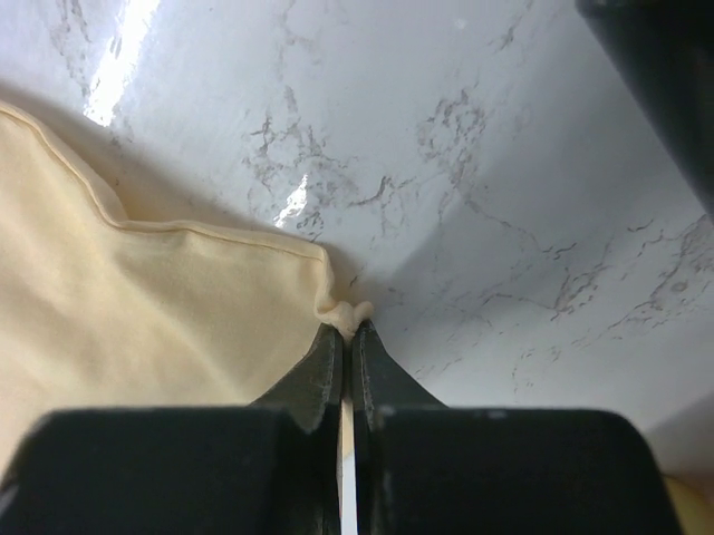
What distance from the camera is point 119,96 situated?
0.117 m

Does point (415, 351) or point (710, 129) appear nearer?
point (710, 129)

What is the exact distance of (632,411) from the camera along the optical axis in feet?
0.543

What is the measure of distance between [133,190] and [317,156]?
2.26 inches

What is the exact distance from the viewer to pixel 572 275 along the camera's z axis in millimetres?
137

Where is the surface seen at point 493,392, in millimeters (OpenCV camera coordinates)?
(53, 47, 165)

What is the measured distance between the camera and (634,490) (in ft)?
0.099

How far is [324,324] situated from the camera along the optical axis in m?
0.140

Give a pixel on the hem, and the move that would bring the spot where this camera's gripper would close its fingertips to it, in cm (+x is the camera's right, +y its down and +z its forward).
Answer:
(348, 315), offset (0.0, -0.6, -0.9)

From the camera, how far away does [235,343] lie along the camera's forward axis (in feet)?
0.506

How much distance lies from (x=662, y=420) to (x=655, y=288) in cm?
6.5

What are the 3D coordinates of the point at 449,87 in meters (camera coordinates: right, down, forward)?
(0.024, -0.046, 0.111)

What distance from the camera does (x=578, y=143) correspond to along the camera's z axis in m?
0.116

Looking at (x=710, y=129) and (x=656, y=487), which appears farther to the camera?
(x=710, y=129)

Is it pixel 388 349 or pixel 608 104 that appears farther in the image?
pixel 388 349

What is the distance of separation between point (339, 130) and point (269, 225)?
1.43 inches

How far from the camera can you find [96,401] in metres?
0.167

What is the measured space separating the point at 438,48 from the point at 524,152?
0.036m
